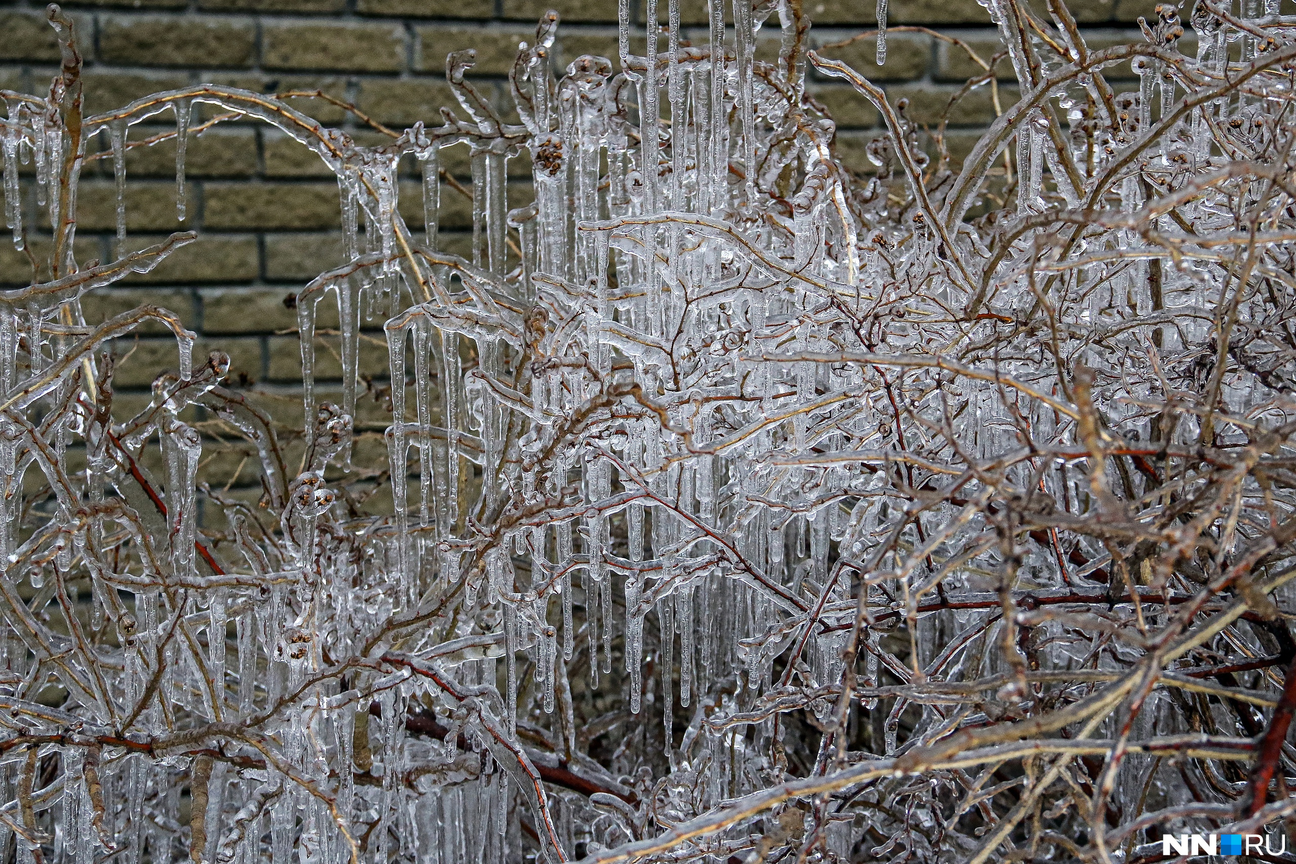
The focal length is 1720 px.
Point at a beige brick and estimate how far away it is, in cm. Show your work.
Location: (196, 160)
Edges: (86, 162), (255, 151)
Span in the image = sqrt((255 - 86)^2 + (162 - 151)^2) = 169 px
Physical span ≈ 25.7 cm
Depth = focal length * physical span / span in the image = 1720 * 25.7 / 169 = 261.6 cm
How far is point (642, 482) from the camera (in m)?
1.436
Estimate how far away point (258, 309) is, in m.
2.645
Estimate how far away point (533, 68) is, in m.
1.557
